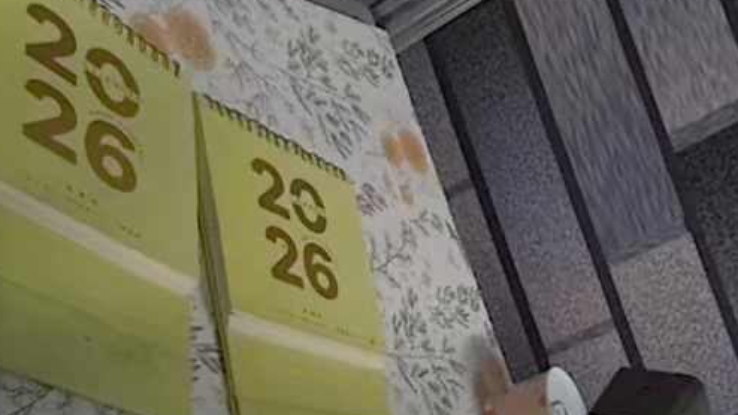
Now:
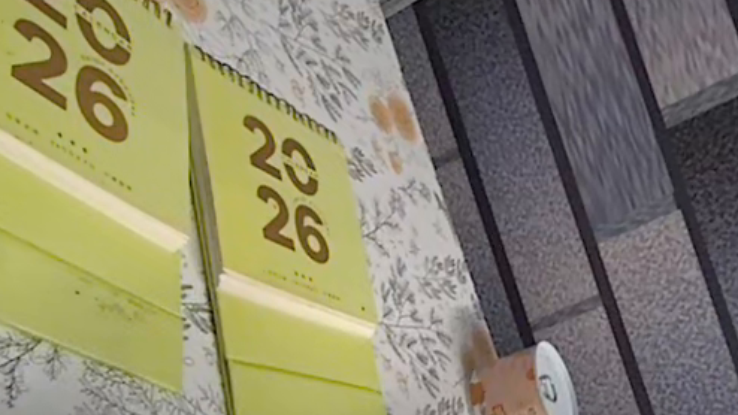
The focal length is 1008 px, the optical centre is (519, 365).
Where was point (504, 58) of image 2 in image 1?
[513, 89]
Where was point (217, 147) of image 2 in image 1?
[225, 191]
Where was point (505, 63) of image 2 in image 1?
[515, 93]
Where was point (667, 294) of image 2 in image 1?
[679, 316]
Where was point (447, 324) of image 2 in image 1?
[460, 353]
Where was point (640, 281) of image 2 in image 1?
[652, 304]
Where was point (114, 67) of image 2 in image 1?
[122, 120]
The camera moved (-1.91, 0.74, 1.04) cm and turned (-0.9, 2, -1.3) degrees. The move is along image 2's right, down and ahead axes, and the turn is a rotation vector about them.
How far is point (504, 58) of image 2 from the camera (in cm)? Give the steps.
In image 1: (513, 89)
Lens distortion: small, but non-square pixels can throw off triangulation
Depth by eye: about 92.8 cm
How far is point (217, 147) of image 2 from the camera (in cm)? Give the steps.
In image 1: (225, 191)
Lens distortion: small, but non-square pixels can throw off triangulation
Depth by eye: about 56.6 cm
